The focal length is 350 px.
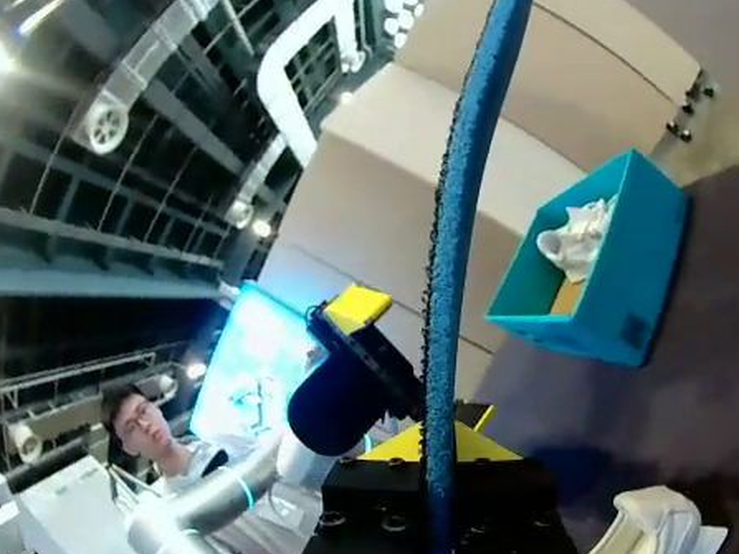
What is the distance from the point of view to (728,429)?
171 millimetres

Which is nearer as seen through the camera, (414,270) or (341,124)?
(341,124)

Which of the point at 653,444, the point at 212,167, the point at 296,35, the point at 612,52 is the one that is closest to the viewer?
the point at 653,444

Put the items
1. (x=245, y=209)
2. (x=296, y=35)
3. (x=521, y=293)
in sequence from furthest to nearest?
1. (x=245, y=209)
2. (x=296, y=35)
3. (x=521, y=293)

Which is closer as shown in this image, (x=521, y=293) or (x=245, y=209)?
(x=521, y=293)

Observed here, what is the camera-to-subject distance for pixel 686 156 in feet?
4.417

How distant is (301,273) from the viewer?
207.6 cm

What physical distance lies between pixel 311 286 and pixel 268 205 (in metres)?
5.154

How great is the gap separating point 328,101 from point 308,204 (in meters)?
5.073

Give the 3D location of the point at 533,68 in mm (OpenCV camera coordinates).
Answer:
(929, -1318, 1701)

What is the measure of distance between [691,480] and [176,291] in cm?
645.3

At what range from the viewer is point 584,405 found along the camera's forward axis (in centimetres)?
43.4

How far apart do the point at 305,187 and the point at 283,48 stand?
3568 millimetres

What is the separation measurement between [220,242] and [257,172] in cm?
169.3

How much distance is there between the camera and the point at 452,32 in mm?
1758

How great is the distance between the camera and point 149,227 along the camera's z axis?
475.5 cm

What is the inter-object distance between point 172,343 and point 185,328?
0.415 meters

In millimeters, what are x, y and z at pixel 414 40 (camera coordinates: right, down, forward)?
(203, -1526, 1864)

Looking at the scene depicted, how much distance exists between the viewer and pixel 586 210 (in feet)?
1.743

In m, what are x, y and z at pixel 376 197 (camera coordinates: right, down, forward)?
(0.027, -0.419, 1.820)

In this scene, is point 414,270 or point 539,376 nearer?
point 539,376

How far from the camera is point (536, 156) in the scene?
1.862 m

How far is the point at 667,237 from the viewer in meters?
0.369
